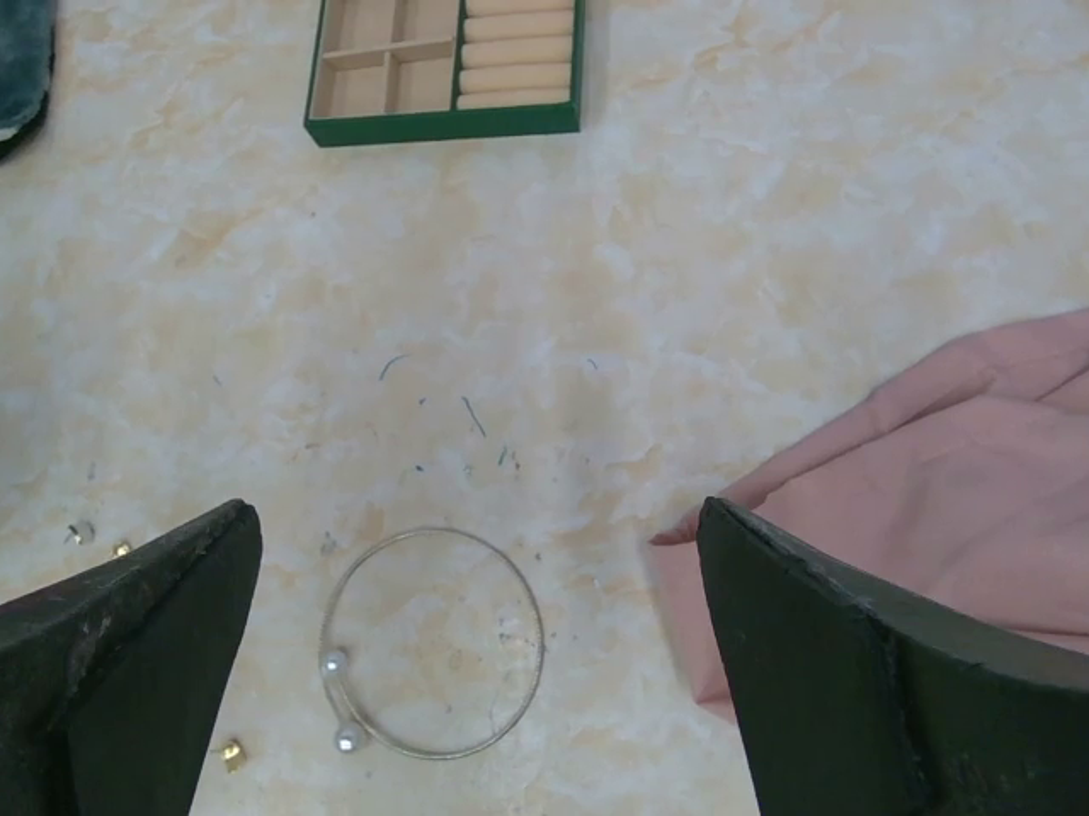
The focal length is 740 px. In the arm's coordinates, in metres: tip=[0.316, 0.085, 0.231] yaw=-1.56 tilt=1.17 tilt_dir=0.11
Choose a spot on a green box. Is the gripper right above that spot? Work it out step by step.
Green box: pixel (388, 41)
Going straight down, the gripper lands at: (581, 581)
Gap right in the image ≈ -0.105 m
Gap up in the image ≈ 0.318 m
Image right, in the arm's axes = (cos(yaw), sin(yaw)) = (cos(-1.56), sin(-1.56)) = (0.011, -1.000)
Image up, in the arm's axes = (-sin(yaw), cos(yaw)) = (1.000, 0.011)
Move = gap right × image right + gap up × image up = -0.105 × (0.011, -1.000) + 0.318 × (1.000, 0.011) = (0.317, 0.108) m
New position = tip + move = (0.316, 0.085) + (0.317, 0.108) = (0.633, 0.193) m
Length of the move = √(0.317² + 0.108²) = 0.335 m
Lined up (within 0.02 m)? 0.335 ≥ 0.02, so no
